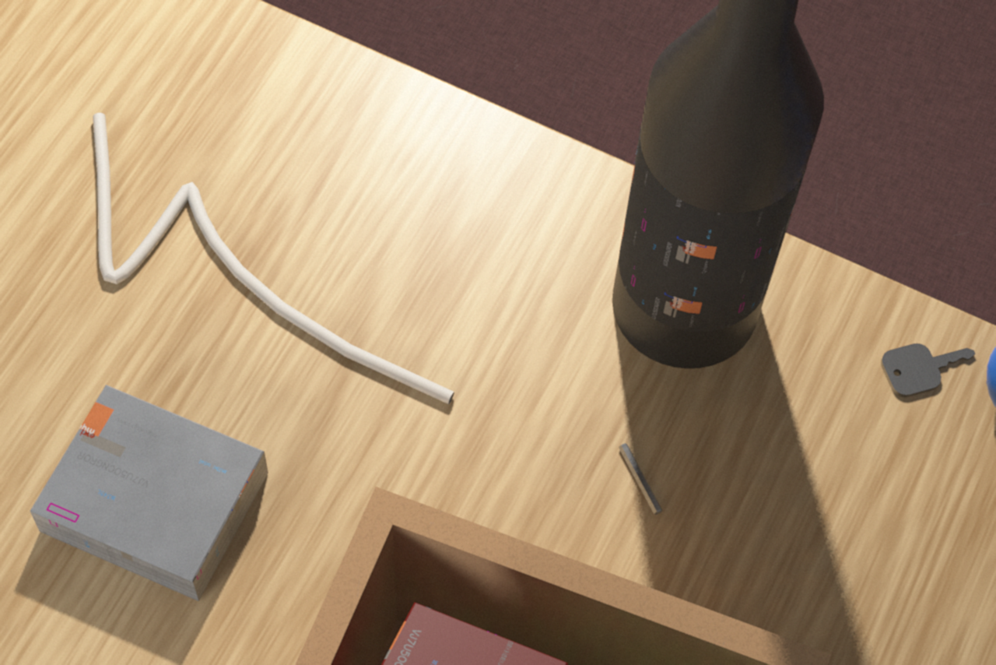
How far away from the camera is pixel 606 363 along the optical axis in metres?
0.974

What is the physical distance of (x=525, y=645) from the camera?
0.867m

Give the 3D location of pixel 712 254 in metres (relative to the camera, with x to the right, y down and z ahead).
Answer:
(0.097, -0.036, 0.873)

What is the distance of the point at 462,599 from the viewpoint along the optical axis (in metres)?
0.846

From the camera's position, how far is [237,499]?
2.966 ft

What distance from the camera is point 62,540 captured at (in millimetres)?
916

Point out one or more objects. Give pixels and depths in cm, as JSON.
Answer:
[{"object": "box", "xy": [151, 492], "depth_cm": 90.4}]

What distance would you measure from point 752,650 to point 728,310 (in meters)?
0.201

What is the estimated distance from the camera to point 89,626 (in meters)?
0.900

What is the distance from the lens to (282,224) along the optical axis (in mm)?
1006

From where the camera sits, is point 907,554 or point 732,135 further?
point 907,554

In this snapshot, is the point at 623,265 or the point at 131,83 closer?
the point at 623,265

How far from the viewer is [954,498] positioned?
945 millimetres

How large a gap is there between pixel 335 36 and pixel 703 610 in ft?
1.409

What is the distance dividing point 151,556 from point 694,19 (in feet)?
4.773

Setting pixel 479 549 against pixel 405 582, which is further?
pixel 405 582

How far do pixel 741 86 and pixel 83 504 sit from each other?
36.4cm

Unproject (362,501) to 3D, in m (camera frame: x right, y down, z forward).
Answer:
(-0.066, 0.082, 0.934)
